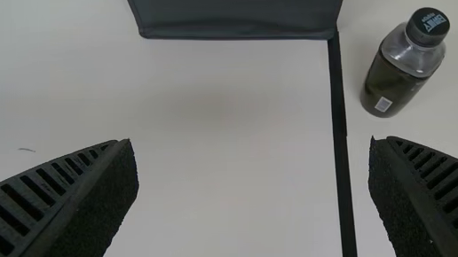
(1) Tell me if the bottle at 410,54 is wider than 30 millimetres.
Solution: Yes
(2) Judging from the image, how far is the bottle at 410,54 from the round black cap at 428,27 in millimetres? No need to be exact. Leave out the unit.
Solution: 34
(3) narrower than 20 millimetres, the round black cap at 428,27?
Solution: No
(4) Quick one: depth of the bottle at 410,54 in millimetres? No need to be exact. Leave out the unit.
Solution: 370
